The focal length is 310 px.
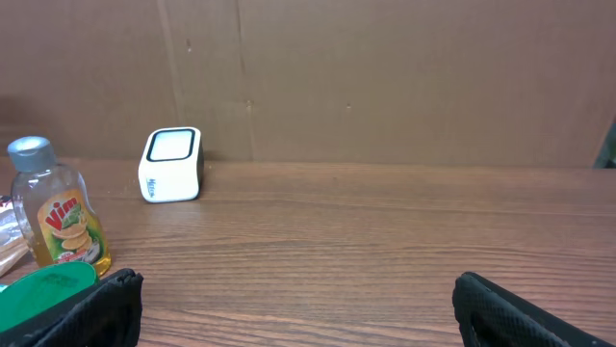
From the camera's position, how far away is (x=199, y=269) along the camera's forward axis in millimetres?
363

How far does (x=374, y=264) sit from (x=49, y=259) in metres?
0.346

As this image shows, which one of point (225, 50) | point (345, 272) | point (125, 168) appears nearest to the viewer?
point (345, 272)

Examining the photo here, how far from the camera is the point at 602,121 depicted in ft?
1.813

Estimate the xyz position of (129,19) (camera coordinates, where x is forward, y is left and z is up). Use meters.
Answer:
(0.564, 0.320, 0.278)

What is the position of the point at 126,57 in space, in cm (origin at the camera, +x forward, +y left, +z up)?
(59.4, 34.3, 22.0)

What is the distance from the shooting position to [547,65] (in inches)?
20.64

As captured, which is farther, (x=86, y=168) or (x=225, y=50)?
(x=86, y=168)

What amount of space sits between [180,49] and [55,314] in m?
0.600

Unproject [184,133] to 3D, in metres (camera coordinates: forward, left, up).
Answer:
(0.548, 0.212, 0.068)

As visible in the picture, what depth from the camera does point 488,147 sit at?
595mm

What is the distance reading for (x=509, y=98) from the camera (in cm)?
55.3

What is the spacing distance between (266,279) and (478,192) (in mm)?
378

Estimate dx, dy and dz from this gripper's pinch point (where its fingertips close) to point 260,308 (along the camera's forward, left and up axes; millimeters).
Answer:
(216, 45, -102)

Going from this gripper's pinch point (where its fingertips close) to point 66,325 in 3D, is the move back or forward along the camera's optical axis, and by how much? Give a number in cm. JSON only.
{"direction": "back", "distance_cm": 2.9}

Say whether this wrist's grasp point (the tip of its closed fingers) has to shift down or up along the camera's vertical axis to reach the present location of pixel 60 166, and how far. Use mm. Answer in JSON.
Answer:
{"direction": "up", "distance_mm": 41}

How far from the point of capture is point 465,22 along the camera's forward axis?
511 mm

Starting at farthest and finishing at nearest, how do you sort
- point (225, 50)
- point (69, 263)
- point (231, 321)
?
point (225, 50), point (231, 321), point (69, 263)

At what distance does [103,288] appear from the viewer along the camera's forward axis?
78 millimetres

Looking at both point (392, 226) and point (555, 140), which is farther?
point (555, 140)

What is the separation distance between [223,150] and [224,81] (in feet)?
0.470

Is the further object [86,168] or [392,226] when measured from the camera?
[86,168]

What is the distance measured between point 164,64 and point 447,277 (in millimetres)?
588

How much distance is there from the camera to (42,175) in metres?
0.295

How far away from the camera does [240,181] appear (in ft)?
1.856

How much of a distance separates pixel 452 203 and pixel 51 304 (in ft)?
1.602

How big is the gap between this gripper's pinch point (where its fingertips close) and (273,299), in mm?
249
